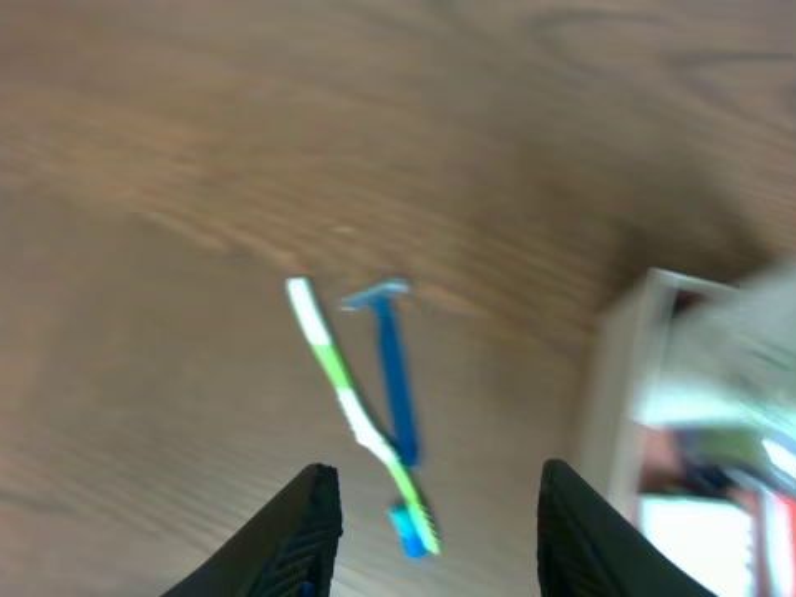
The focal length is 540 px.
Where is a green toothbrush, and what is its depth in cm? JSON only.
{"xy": [372, 438], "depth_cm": 32.2}
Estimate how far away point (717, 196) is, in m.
0.378
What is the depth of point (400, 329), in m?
0.350
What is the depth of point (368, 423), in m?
0.324
